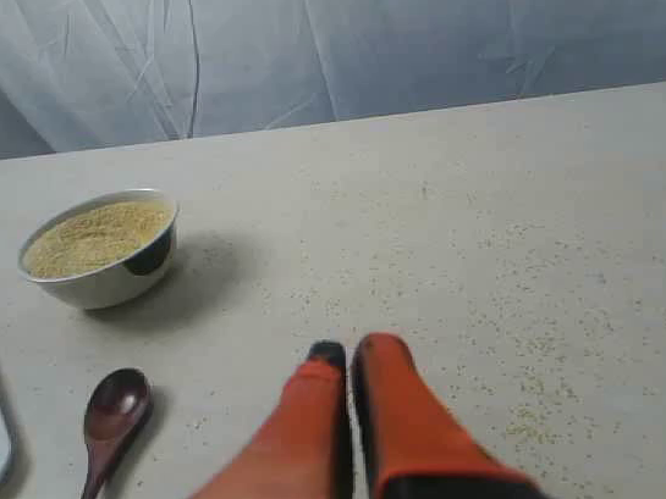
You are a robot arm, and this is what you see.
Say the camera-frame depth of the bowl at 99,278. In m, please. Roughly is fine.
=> Approximately 0.43 m.
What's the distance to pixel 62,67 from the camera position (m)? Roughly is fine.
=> Approximately 0.90 m.
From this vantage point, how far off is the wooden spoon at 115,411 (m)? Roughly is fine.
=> Approximately 0.37 m.
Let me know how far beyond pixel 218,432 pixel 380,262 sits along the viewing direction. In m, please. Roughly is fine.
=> Approximately 0.10 m.
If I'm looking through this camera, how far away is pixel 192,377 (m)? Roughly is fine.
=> Approximately 0.40 m.
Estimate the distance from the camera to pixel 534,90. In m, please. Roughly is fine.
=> Approximately 0.74 m.
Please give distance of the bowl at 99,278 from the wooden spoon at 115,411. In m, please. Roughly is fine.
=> Approximately 0.10 m.
